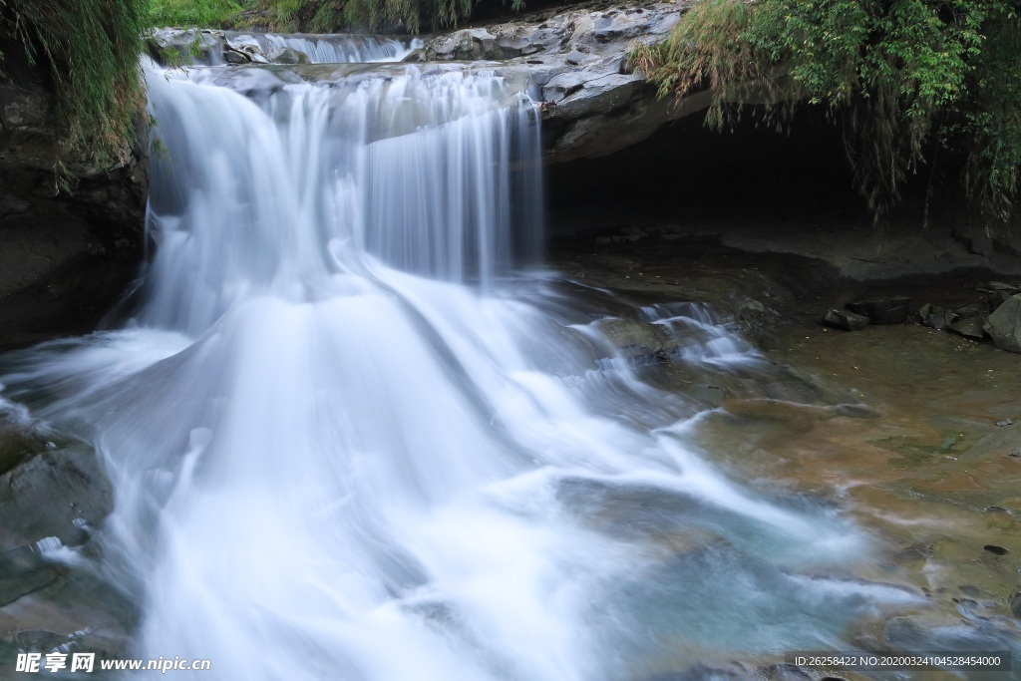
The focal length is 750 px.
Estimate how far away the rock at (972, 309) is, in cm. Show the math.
Edges: (955, 312), (989, 306)
Actual size ≈ 33.4 cm
Size in pixels = √((989 − 955)² + (312 − 306)²) = 35 px
Distance from the camera = focal length × actual size ÷ size in pixels = 750 × 33.4 ÷ 35 = 715.7 cm
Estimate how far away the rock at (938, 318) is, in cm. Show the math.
Edges: (918, 312), (952, 322)
Actual size ≈ 35.8 cm
Size in pixels = √((952 − 918)² + (322 − 312)²) = 35 px
Distance from the camera = focal length × actual size ÷ size in pixels = 750 × 35.8 ÷ 35 = 767.1 cm
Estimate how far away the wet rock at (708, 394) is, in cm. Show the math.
Edges: (686, 391), (725, 397)
Actual size ≈ 31.8 cm
Size in pixels = √((725 − 686)² + (397 − 391)²) = 39 px
Distance from the camera = focal length × actual size ÷ size in pixels = 750 × 31.8 ÷ 39 = 611.5 cm
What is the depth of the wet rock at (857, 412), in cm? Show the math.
Edges: (835, 409), (879, 413)
Actual size ≈ 33.4 cm
Size in pixels = √((879 − 835)² + (413 − 409)²) = 44 px
Distance from the camera = focal length × actual size ÷ size in pixels = 750 × 33.4 ÷ 44 = 569.3 cm
